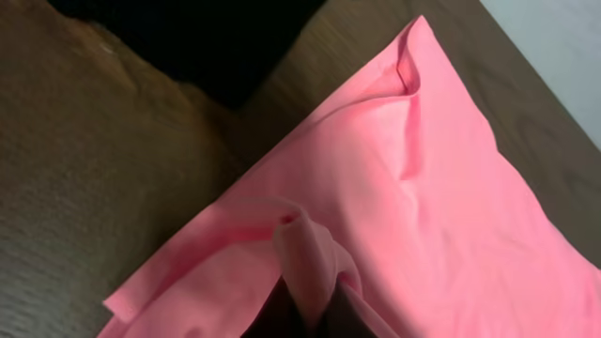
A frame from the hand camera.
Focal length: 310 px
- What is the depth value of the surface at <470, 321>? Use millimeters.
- 234 mm
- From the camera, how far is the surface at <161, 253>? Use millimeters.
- 143 mm
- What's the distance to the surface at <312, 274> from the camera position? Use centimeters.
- 7.9 cm
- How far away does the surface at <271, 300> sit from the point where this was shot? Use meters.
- 0.068 m
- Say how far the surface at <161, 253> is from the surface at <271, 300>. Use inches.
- 3.8 in
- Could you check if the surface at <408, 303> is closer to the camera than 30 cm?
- Yes
